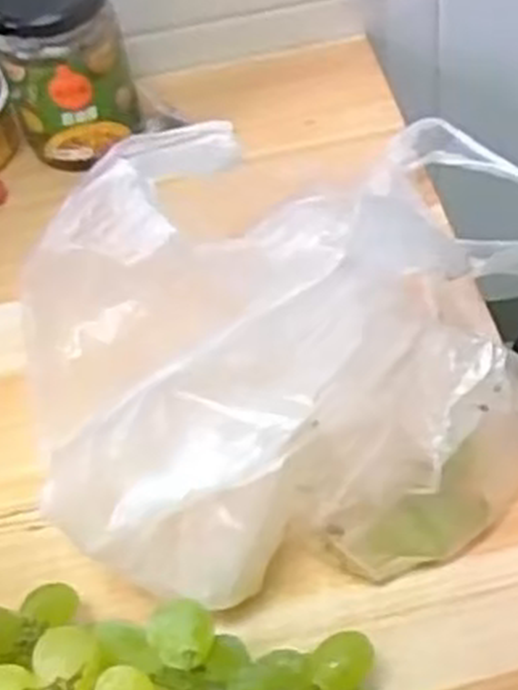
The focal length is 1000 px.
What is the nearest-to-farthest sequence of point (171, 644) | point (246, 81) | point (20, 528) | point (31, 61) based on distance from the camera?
point (171, 644)
point (20, 528)
point (31, 61)
point (246, 81)

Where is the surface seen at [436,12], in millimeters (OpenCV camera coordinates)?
(112, -206, 648)

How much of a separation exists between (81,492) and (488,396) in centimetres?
16.2

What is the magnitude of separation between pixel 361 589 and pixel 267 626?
0.040 m

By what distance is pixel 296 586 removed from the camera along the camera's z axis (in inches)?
15.94

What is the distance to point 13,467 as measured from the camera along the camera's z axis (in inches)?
18.26

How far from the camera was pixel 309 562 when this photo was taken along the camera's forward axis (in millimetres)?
410

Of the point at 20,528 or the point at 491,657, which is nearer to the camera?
the point at 491,657

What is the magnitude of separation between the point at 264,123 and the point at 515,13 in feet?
0.602

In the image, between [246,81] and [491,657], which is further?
[246,81]

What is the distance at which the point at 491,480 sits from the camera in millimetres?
402

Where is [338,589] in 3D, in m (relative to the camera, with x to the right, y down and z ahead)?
(0.032, 0.100, 0.400)

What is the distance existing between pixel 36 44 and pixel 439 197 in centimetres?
22.3

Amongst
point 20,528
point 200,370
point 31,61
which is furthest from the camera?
point 31,61

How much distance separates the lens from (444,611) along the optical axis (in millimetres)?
387

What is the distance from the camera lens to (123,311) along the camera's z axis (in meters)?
0.366

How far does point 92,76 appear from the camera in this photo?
0.559 metres

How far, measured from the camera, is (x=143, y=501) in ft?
1.122

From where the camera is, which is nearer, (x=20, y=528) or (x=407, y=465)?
(x=407, y=465)

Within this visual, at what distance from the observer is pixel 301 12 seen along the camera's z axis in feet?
2.087

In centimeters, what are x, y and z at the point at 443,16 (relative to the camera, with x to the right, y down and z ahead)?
(11.7, -20.4, 65.0)

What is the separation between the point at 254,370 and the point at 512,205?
0.277m

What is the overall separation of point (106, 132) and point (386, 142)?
15.4 cm
